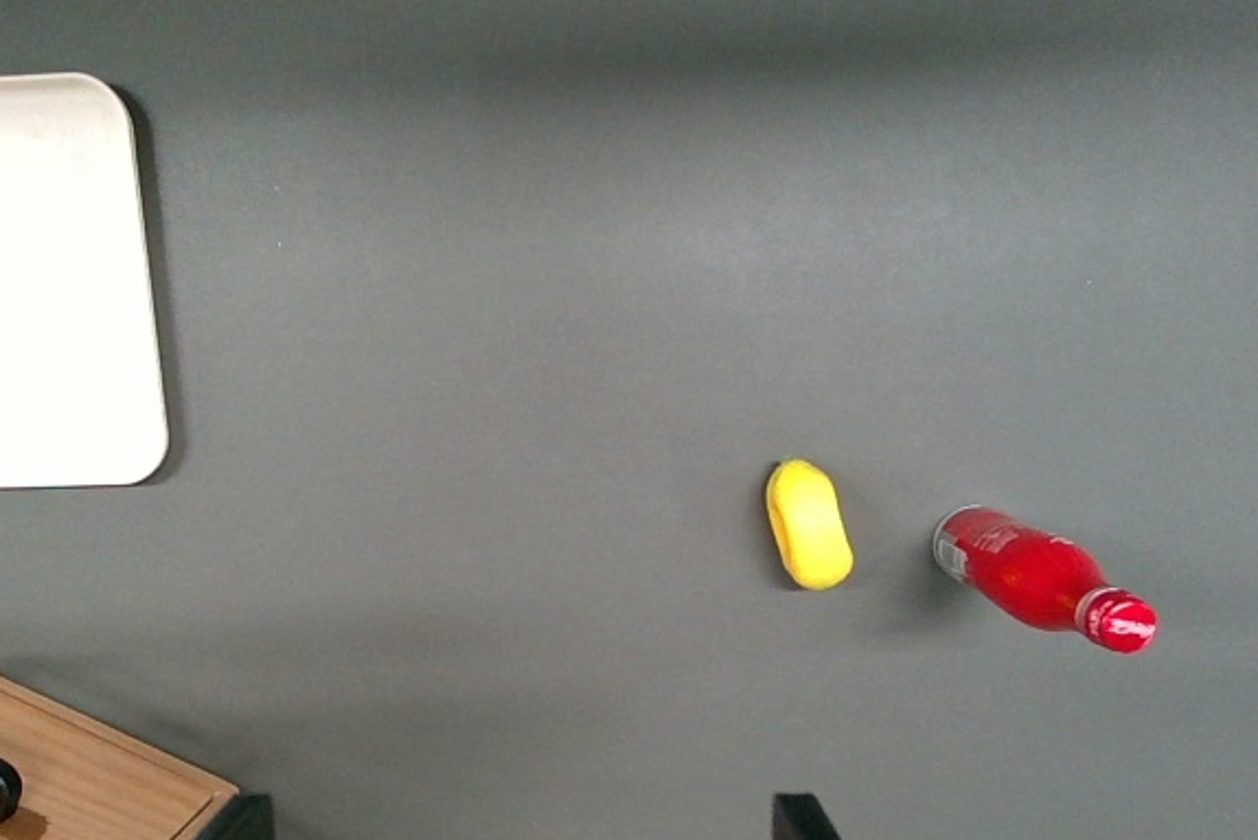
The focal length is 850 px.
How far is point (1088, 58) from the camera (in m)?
0.520
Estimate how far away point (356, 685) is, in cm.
60.6
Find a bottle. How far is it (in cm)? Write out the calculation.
Location: (1042, 575)
Opposite edges: (1026, 621), (1066, 540)
Size in the image = √((1066 − 1026)² + (621 − 540)²) = 90 px
Physical size ≈ 5.0 cm
Distance from the camera = focal length × physical size ÷ size in the image = 850 × 5.0 ÷ 90 = 47.2 cm
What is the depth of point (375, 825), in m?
0.624
